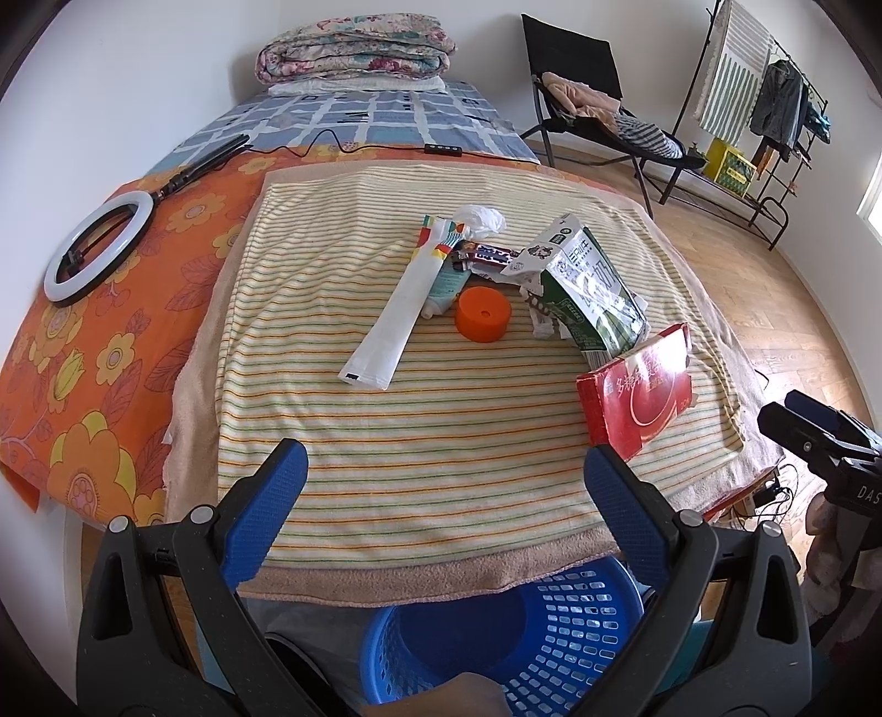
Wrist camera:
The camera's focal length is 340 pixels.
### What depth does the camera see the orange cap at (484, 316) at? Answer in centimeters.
Approx. 27.6 cm

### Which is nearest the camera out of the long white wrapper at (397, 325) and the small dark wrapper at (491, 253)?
The long white wrapper

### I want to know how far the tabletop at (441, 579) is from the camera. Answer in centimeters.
Approx. 18.0 cm

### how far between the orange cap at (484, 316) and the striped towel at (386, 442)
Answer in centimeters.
Approx. 12.7 cm

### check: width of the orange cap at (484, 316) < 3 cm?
No

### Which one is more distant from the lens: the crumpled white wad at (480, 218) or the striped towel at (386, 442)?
The crumpled white wad

